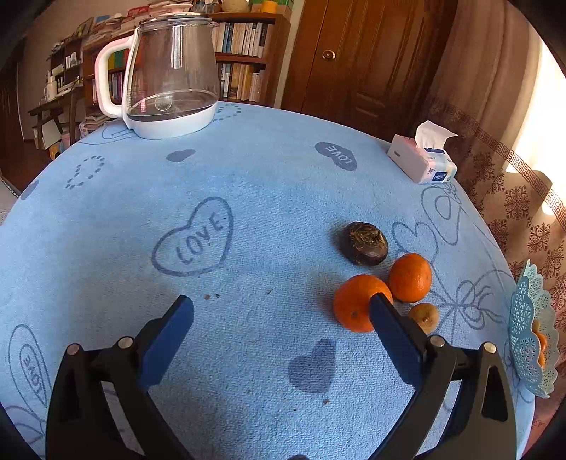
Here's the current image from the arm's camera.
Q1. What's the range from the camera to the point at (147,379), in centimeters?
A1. 5 centimeters.

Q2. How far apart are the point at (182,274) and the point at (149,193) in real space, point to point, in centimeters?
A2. 10 centimeters.

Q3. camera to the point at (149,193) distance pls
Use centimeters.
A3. 18 centimeters.

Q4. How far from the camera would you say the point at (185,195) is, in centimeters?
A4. 19 centimeters.

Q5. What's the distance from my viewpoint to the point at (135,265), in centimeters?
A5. 13 centimeters.

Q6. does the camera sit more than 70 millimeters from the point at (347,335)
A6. Yes.

